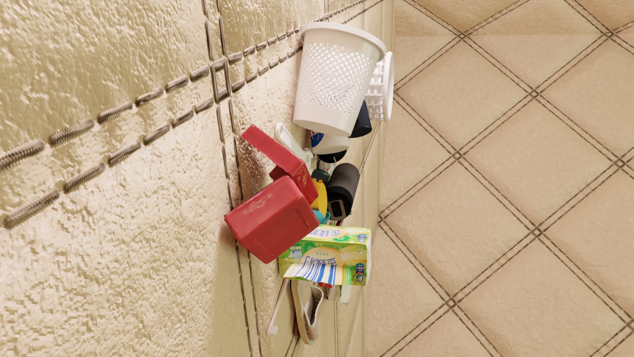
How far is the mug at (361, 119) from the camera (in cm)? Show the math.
Edges: (365, 101), (350, 138)
Actual span parallel to the image plane ≈ 10.1 cm
Span in pixels = sqrt((365 - 350)^2 + (138 - 101)^2) = 40 px
Focal length ≈ 450 px
Distance from the camera = focal length * actual span / span in pixels = 450 * 10.1 / 40 = 113.6 cm
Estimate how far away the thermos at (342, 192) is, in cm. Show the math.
Edges: (348, 162), (333, 220)
Actual span parallel to the image plane ≈ 16.3 cm
Span in pixels = sqrt((348 - 333)^2 + (220 - 162)^2) = 60 px
Distance from the camera = focal length * actual span / span in pixels = 450 * 16.3 / 60 = 122.2 cm
